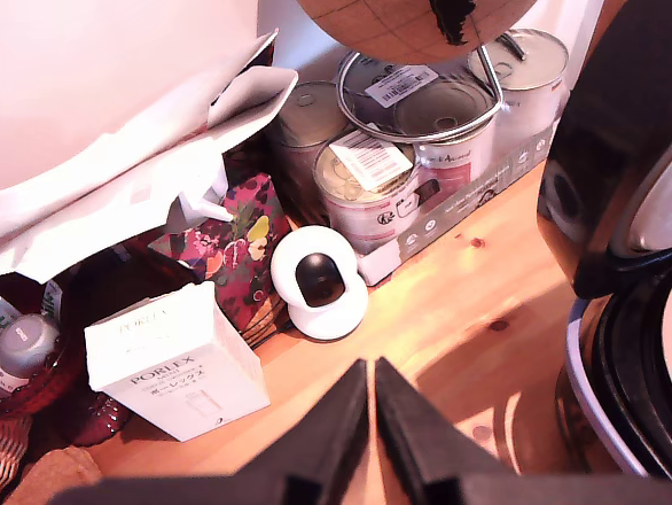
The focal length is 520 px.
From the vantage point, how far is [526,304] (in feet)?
1.686

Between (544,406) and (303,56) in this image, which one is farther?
(303,56)

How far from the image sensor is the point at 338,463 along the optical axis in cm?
8.5

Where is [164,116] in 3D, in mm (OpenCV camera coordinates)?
(-131, -104, 401)

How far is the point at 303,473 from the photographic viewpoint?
0.261 feet

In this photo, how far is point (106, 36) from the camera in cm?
47.9

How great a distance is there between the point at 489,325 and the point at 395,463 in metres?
0.436

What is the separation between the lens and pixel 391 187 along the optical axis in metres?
0.484

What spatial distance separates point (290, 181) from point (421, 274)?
0.177m

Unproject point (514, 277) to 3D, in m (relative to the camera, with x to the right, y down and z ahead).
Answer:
(0.185, 0.026, 0.534)

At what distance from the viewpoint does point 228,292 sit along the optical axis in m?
0.471

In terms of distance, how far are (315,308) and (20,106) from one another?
32.3cm

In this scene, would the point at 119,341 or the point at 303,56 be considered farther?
the point at 303,56

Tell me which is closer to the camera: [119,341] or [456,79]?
[119,341]

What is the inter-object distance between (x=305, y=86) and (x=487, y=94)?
201 mm

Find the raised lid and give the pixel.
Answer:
(649, 130)

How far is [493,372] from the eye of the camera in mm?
479

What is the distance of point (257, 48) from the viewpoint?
417 mm

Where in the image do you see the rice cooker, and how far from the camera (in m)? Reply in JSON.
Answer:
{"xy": [638, 359], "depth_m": 0.263}
